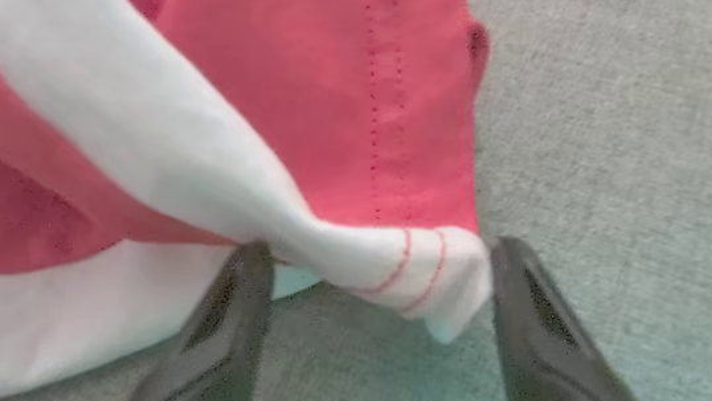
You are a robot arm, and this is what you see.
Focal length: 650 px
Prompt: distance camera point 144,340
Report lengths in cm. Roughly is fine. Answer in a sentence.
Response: It's roughly 12 cm from the lens.

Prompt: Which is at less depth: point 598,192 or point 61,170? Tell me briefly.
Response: Going with point 61,170.

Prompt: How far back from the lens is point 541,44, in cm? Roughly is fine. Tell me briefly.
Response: Maybe 17 cm.

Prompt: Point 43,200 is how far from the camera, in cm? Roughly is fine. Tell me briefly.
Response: Somewhere near 14 cm.

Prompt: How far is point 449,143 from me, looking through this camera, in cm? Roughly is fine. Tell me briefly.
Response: 12 cm, roughly.

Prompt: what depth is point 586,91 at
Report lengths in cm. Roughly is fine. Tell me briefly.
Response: About 16 cm from the camera.

